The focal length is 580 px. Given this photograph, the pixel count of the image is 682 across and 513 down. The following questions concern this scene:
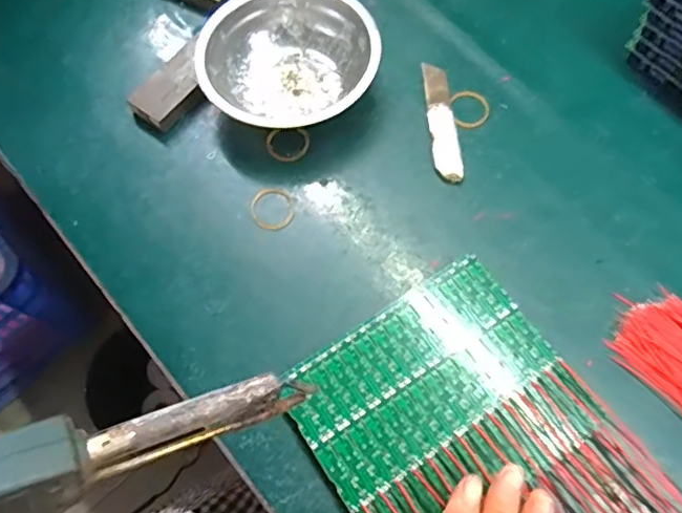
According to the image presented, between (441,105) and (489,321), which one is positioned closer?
(489,321)

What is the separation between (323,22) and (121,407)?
0.737 metres

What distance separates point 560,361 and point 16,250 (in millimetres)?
810

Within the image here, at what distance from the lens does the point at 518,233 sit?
0.393 m

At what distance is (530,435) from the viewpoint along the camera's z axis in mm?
332

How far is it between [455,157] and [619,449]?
0.209m

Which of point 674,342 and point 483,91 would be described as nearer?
point 674,342

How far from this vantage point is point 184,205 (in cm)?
40.9

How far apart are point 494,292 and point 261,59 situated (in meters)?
0.251

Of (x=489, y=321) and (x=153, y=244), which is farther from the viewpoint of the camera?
(x=153, y=244)

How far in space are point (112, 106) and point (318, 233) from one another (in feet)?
0.623

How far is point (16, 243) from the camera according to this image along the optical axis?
0.873 meters

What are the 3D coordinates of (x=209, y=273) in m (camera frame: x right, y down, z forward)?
(-0.087, 0.011, 0.389)

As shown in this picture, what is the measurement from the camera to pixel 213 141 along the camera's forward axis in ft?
1.409

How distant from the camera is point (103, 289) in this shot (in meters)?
0.393

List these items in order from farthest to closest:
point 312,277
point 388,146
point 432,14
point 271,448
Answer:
1. point 432,14
2. point 388,146
3. point 312,277
4. point 271,448

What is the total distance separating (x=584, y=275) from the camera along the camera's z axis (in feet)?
1.244

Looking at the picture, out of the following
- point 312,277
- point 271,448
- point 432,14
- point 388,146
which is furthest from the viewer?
point 432,14

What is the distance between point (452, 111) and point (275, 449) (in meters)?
0.263

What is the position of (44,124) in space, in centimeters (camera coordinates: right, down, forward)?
(-21.9, -9.8, 43.0)

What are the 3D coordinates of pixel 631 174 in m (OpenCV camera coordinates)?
(0.201, -0.057, 0.404)

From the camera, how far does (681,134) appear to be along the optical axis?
0.416 meters

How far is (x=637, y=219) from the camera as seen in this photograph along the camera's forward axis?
1.284 feet
